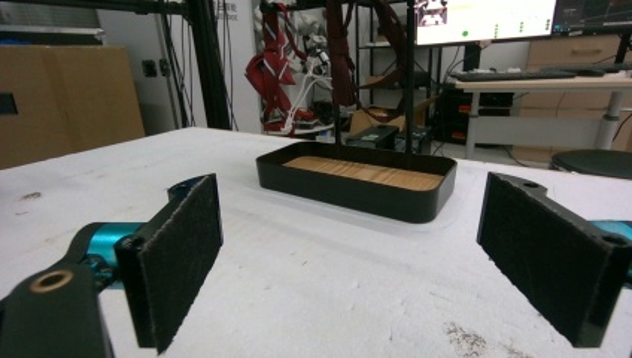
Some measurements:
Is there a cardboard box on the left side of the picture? Yes, a brown cardboard box is on the left.
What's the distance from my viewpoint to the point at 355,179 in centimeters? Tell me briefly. 28 centimeters, roughly.
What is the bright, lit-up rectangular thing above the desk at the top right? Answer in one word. Monitor
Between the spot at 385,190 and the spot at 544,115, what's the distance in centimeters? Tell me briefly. Just about 238 centimeters.
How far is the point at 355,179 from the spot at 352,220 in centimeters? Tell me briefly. Looks like 4 centimeters.
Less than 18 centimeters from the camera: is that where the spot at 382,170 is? No
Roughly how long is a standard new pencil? A standard new pencil is about 19 centimetres long.
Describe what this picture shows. Two black gripper fingers reach over a white tabletop with a black-rimmed tray on it, in a cluttered room with a cardboard box, red straps and a desk with a screen behind.
